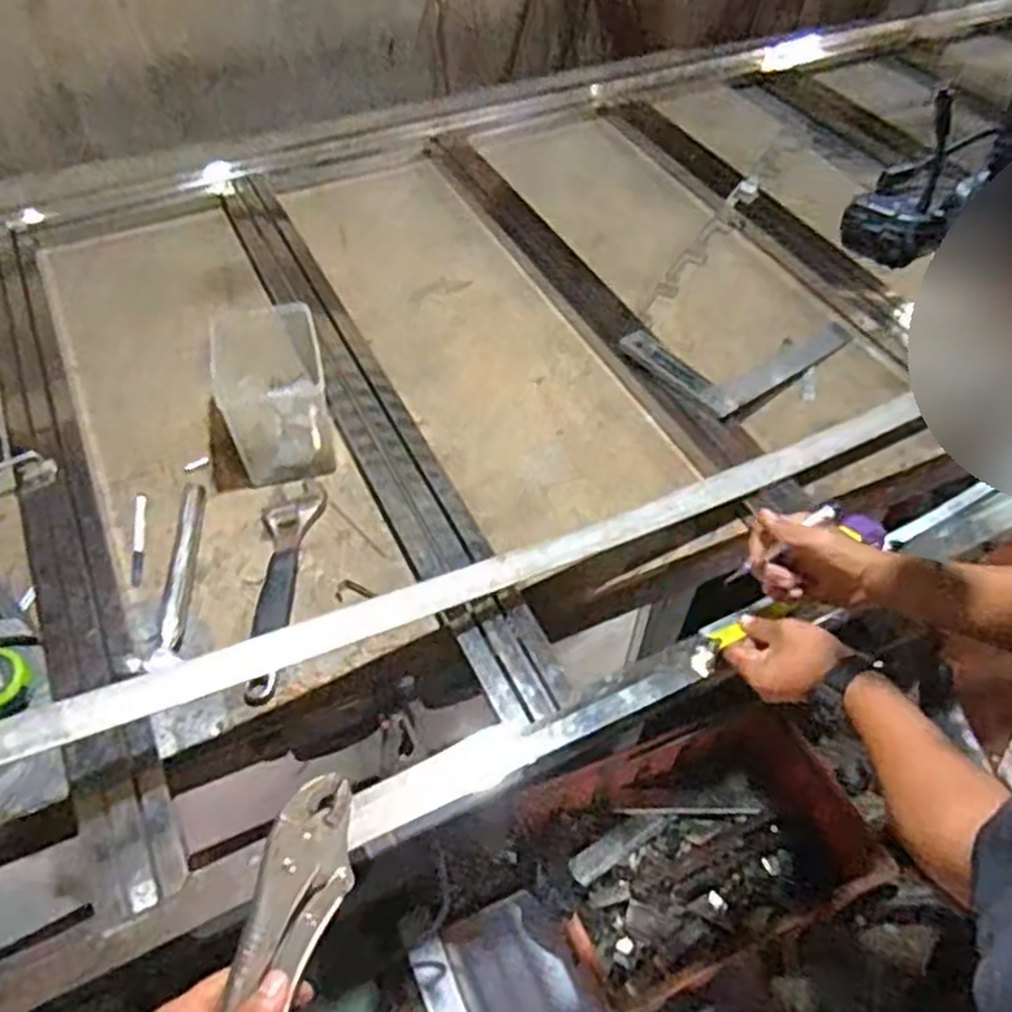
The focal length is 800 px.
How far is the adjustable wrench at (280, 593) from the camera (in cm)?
90.5
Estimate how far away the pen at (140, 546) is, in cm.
94.2
